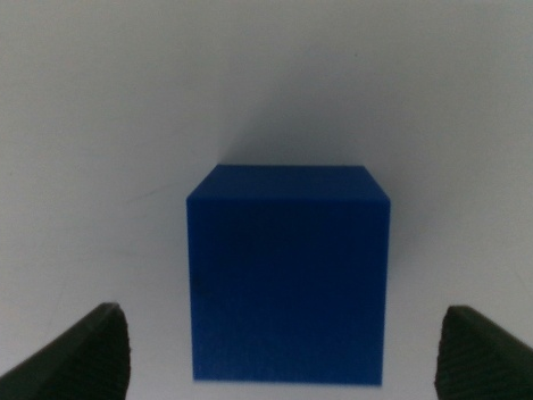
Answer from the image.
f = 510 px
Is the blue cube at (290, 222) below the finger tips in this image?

no

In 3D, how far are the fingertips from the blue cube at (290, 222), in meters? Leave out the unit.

0.029

